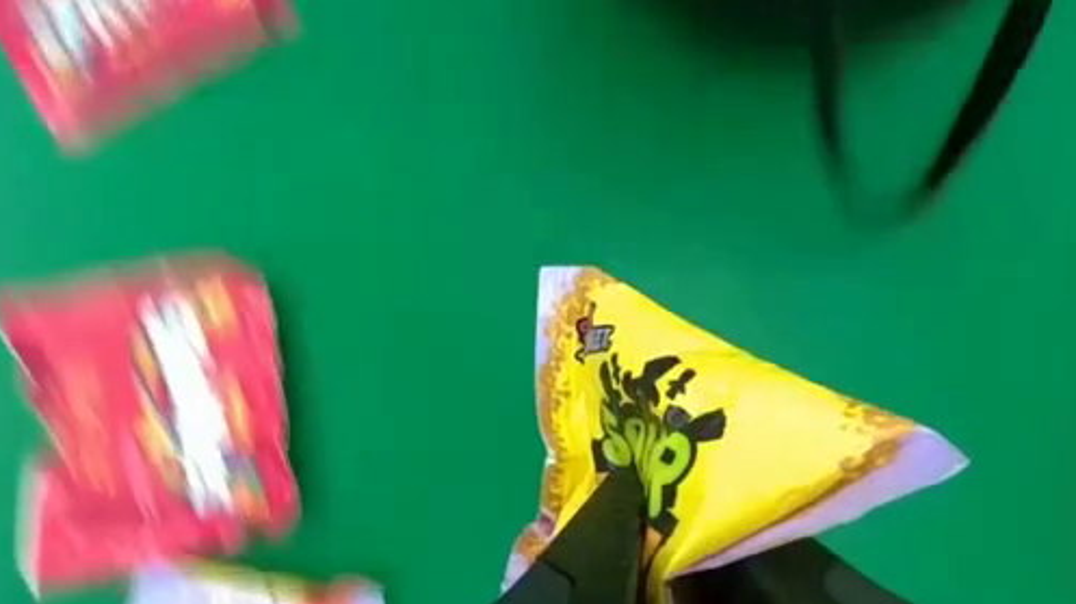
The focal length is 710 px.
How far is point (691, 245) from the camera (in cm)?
22.4
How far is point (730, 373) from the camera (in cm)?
9.0
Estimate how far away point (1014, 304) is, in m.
0.232
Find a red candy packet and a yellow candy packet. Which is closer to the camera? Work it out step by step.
Red candy packet: at (141, 345), depth ≈ 20.2 cm
Yellow candy packet: at (767, 457), depth ≈ 7.7 cm
Depths: 7.7 < 20.2
Answer: yellow candy packet
